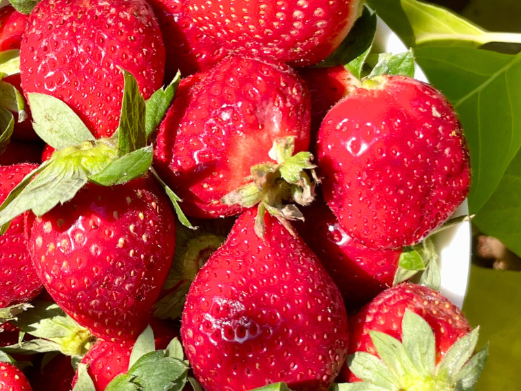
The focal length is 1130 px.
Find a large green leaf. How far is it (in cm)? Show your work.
Pixel: (484, 106)
Edge pixels: (471, 48), (495, 188)
Size in the image = sqrt((495 - 471)^2 + (188 - 48)^2) = 142 px
Real size ≈ 4.0 cm
Distance = focal length * real size / size in the image = 1130 * 4.0 / 142 = 31.8 cm
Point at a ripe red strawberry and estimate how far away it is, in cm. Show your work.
Pixel: (263, 316)
Edge pixels: (250, 210), (272, 382)
Size in the image = sqrt((272 - 250)^2 + (382 - 210)^2) = 173 px
Real size ≈ 4.0 cm
Distance = focal length * real size / size in the image = 1130 * 4.0 / 173 = 26.1 cm
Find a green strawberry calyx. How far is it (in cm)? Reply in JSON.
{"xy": [87, 151], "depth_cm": 24.9}
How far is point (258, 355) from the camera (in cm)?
25.8
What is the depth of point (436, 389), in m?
0.254
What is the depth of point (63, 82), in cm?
25.9
